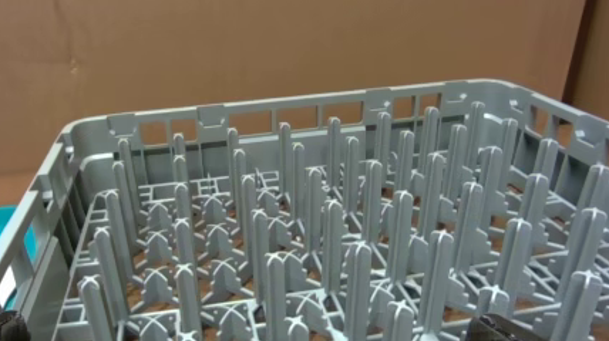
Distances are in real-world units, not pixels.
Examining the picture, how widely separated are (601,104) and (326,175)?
0.397m

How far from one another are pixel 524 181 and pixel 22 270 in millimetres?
473

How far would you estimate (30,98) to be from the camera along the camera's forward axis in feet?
1.770

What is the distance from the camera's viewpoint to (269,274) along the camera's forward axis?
286mm

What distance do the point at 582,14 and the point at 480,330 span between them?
26.85 inches

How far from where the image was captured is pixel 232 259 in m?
0.385

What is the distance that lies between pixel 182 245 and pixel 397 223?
163 mm

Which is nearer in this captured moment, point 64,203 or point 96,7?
point 64,203

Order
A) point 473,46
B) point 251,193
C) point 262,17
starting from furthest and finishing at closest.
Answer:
point 473,46, point 262,17, point 251,193

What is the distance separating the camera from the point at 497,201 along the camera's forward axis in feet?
1.600

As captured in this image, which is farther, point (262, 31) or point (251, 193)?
point (262, 31)

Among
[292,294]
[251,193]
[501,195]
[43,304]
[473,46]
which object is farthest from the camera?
[473,46]

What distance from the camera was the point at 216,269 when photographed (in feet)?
1.179

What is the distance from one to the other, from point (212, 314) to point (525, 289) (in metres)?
0.240

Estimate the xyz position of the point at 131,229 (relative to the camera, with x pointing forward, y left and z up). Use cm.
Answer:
(39.9, 15.5, -5.3)

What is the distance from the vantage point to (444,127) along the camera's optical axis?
567 mm

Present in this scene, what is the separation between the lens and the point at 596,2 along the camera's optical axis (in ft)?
2.091

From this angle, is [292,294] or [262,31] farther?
[262,31]

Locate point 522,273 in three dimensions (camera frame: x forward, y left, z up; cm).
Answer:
(35.2, -15.5, -7.4)

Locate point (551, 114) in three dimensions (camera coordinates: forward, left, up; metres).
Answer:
(0.481, -0.239, 0.055)

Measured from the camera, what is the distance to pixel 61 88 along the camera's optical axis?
0.543m

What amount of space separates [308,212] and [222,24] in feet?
0.912

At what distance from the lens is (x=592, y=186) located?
0.428m
